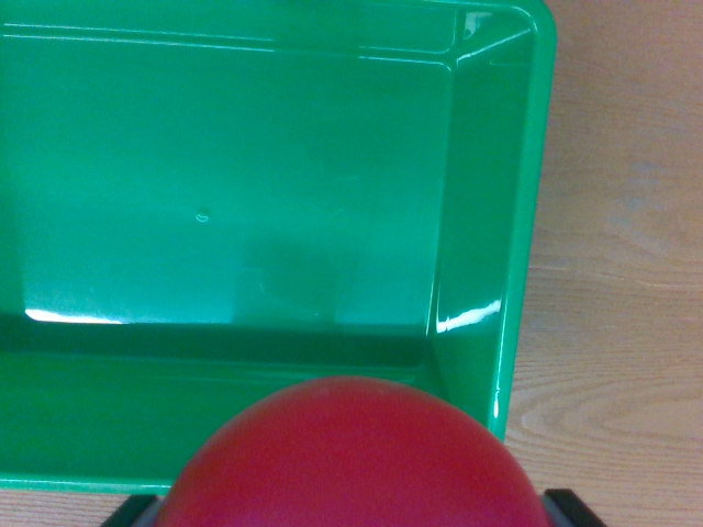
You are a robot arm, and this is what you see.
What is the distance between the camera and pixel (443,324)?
Approximately 0.491 meters.
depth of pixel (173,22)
Approximately 0.441 meters.
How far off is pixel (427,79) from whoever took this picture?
Approximately 0.459 meters.
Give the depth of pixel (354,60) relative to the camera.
Approximately 0.454 meters.
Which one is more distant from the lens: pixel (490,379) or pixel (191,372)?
Pixel (191,372).
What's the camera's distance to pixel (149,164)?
Approximately 0.470 meters.
